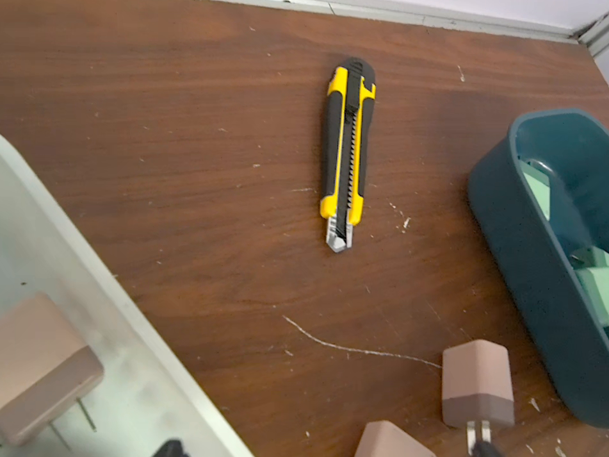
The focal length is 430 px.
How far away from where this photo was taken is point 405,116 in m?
0.384

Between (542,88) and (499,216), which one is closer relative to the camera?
(499,216)

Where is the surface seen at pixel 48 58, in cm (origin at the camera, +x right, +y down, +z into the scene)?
(-15.8, -9.9, 26.9)

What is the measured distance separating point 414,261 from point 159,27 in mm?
248

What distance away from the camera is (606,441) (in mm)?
344

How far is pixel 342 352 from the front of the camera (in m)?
0.277

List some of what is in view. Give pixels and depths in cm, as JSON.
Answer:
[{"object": "dark teal tray", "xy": [572, 372], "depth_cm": 31.3}]

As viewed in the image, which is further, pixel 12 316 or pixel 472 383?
pixel 472 383

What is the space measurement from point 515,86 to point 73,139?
0.456 m

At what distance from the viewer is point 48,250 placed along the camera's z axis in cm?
20.1

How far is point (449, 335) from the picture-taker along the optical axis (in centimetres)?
31.6

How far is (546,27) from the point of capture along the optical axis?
0.587 m

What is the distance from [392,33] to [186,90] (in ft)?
0.757

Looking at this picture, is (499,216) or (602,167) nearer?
(499,216)

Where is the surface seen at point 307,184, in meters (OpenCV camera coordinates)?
(0.003, -0.030, 0.313)

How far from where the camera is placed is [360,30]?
0.401 m

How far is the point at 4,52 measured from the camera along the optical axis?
259 millimetres

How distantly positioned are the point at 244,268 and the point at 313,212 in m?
0.065
